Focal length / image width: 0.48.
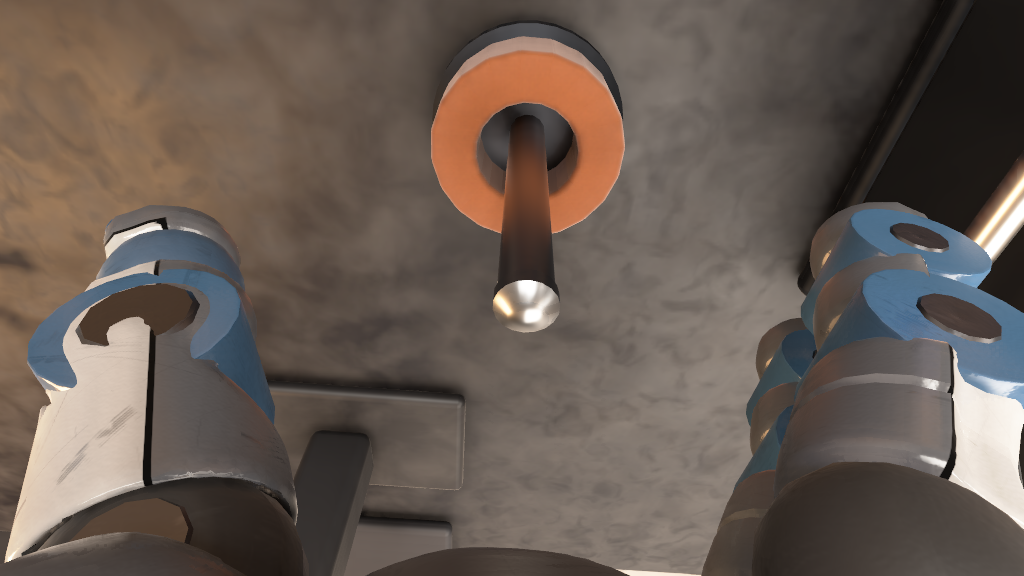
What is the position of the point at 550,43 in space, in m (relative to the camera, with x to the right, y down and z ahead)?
(0.019, -0.120, 0.248)

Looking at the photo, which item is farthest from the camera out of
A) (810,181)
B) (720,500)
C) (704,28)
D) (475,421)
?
(720,500)

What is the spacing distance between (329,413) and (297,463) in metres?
0.091

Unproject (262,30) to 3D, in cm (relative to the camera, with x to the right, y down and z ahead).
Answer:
(-13.6, -14.1, 27.7)

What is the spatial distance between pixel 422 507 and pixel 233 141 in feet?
1.415

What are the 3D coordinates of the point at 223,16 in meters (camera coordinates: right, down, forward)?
(-0.156, -0.146, 0.273)

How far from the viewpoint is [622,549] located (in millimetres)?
620

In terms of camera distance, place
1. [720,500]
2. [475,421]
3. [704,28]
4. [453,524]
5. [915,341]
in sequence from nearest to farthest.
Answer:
[915,341] → [704,28] → [475,421] → [720,500] → [453,524]

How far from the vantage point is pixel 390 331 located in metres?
0.410

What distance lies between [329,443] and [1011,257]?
0.457m

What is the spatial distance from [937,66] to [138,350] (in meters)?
0.349

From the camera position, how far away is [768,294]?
1.239ft

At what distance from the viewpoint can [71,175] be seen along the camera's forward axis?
333 millimetres

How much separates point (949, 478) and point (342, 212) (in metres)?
0.343

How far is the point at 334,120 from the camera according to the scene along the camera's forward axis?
12.06 inches

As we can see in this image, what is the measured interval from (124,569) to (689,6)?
30.7 cm

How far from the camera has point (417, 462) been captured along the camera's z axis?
487 millimetres

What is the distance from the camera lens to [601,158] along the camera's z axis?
26.2cm

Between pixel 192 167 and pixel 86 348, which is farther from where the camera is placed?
pixel 192 167

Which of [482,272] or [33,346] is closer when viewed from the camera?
[33,346]

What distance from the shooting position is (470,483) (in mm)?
541

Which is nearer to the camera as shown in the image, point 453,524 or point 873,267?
point 873,267

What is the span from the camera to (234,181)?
333 mm
